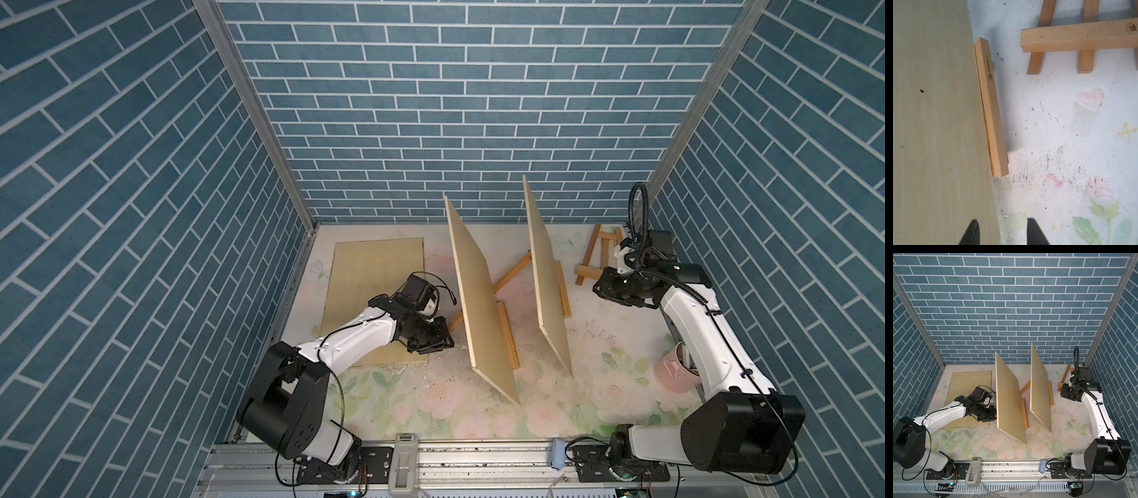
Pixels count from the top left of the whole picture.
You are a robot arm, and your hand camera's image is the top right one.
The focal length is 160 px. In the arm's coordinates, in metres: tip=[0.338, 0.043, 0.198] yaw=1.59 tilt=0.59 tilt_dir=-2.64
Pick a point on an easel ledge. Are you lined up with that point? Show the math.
Easel ledge: at (1103, 33)
Going straight down, the gripper lands at: (1032, 170)
Gap right in the image ≈ 0.096 m
Gap up in the image ≈ 0.177 m
Image right, in the arm's axes = (cos(yaw), sin(yaw)) = (cos(1.59), sin(1.59)) = (-0.019, 1.000)
Image up, in the arm's axes = (-sin(yaw), cos(yaw)) = (-1.000, -0.019)
Move = gap right × image right + gap up × image up = 0.096 × (-0.019, 1.000) + 0.177 × (-1.000, -0.019) = (-0.179, 0.093) m
New position = tip + move = (0.338, 0.043) + (-0.179, 0.093) = (0.159, 0.136) m
Distance to move = √((-0.179)² + 0.093²) = 0.202 m
Lined up (within 0.02 m)? 0.202 ≥ 0.02, so no
